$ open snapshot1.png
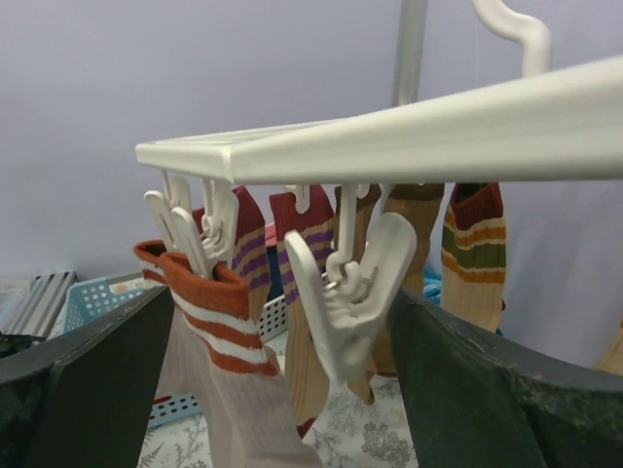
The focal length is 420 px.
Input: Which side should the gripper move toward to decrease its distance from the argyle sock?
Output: right
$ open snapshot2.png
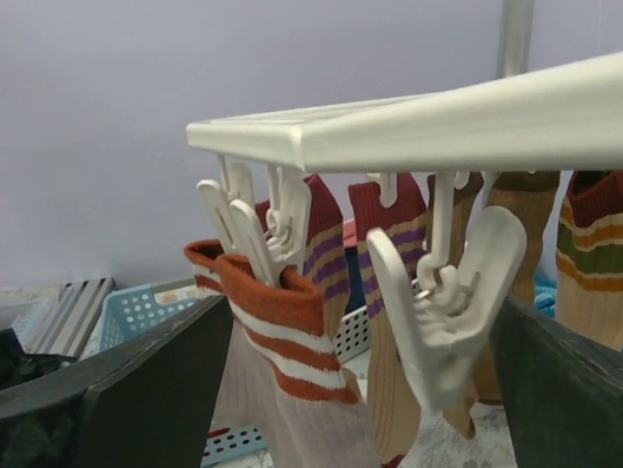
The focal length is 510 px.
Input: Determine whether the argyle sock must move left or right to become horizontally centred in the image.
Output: left
